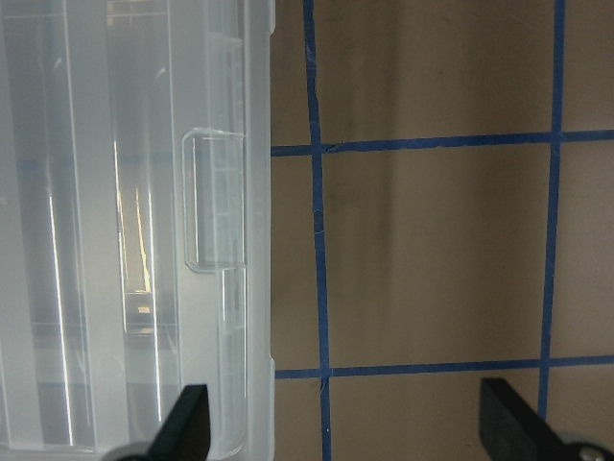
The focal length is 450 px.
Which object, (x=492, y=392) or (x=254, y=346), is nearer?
(x=492, y=392)

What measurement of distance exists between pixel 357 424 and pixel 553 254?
0.28 m

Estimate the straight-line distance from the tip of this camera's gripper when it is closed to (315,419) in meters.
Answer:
0.37

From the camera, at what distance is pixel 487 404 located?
0.14 metres

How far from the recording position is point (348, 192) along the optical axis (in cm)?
45.1

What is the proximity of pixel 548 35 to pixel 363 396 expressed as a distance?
0.41 metres

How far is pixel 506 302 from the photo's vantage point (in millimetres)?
470

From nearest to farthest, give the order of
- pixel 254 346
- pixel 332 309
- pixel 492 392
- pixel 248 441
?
pixel 492 392
pixel 254 346
pixel 248 441
pixel 332 309

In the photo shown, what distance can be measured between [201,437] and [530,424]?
0.306 ft

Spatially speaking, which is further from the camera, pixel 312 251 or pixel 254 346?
pixel 312 251

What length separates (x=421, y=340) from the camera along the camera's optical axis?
0.48 metres

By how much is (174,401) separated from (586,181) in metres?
0.44

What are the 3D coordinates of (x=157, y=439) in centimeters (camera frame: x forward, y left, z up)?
(11.3, 3.8, -5.3)

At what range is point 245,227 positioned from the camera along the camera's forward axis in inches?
10.87

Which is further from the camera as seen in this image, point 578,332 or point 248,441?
point 578,332

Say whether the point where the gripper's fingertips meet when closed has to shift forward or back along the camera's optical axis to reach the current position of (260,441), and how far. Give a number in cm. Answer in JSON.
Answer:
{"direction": "forward", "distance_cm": 16.0}

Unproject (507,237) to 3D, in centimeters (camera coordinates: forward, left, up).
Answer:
(45.8, -20.4, -0.7)

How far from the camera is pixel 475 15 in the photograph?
0.42m

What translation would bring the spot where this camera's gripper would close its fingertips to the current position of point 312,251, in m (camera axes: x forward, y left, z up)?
(0.301, 0.008, 0.036)

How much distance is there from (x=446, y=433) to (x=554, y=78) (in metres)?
0.39

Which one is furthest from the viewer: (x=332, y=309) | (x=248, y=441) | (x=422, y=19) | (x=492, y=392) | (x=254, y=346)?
(x=332, y=309)

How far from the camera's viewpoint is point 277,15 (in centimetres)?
42.1

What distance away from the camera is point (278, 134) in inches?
17.35

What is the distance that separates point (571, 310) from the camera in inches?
18.56

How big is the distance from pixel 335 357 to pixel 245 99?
30.9cm

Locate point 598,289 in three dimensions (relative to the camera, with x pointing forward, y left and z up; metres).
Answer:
(0.467, -0.304, -0.062)

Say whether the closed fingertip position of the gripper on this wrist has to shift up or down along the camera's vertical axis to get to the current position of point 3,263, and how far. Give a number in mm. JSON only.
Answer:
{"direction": "up", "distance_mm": 33}
